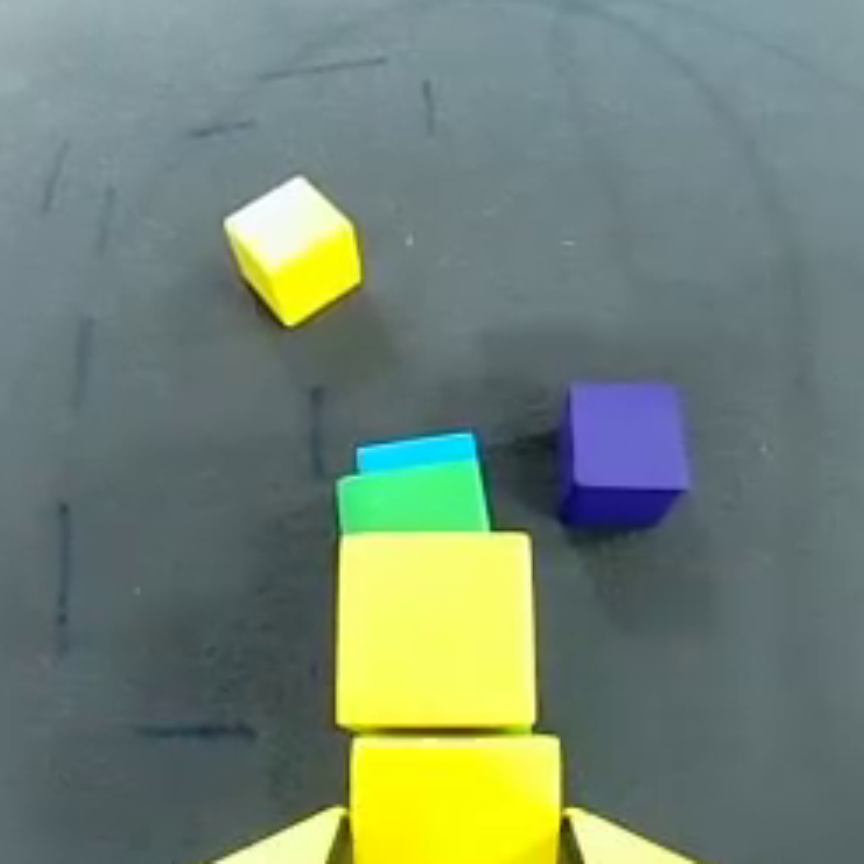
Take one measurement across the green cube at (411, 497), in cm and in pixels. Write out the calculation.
Physical span ≈ 3.0 cm
Opposite edges: (337, 500), (484, 496)
Span in the image = √((484 - 337)² + (500 - 496)²) = 147 px
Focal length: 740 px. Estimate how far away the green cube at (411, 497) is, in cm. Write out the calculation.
Distance = focal length · physical span / span in the image = 740 · 3.0 / 147 = 15.1 cm
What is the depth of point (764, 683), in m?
0.20
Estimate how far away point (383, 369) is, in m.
0.23
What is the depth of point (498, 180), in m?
0.25
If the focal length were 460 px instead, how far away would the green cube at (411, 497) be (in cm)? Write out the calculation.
Distance = focal length · physical span / span in the image = 460 · 3.0 / 147 = 9.4 cm
